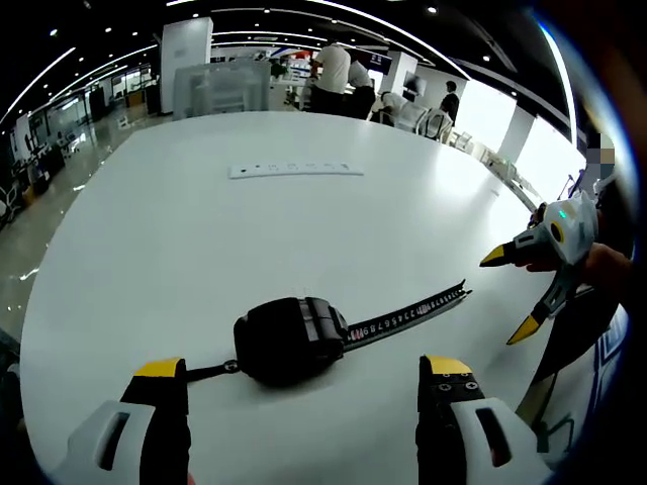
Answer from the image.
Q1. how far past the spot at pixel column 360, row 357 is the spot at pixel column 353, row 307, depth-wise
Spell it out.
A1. Three centimetres

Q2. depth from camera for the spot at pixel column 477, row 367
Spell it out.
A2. Eighteen centimetres

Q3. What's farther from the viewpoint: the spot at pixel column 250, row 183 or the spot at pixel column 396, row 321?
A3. The spot at pixel column 250, row 183

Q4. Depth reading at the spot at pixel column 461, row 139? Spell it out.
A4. Three hundred two centimetres

